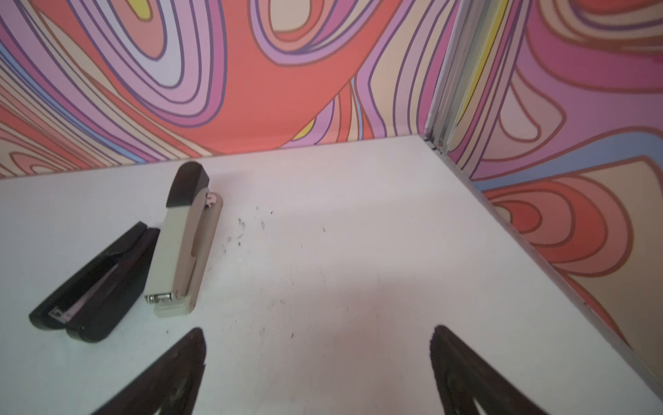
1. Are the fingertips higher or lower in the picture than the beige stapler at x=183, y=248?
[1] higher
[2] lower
[2]
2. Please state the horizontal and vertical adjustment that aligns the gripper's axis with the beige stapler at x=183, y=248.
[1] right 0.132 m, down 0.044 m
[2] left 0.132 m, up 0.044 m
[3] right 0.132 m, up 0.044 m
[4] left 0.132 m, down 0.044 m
[4]
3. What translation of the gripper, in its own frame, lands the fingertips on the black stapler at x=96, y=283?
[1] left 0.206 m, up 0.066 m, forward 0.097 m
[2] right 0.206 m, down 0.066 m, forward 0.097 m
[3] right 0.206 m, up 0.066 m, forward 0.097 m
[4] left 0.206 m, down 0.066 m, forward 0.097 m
[4]
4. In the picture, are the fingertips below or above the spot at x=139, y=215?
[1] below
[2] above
[1]
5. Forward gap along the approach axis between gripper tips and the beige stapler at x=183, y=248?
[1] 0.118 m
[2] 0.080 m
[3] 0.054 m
[1]
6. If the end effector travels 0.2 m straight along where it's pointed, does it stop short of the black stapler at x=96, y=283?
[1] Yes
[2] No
[2]
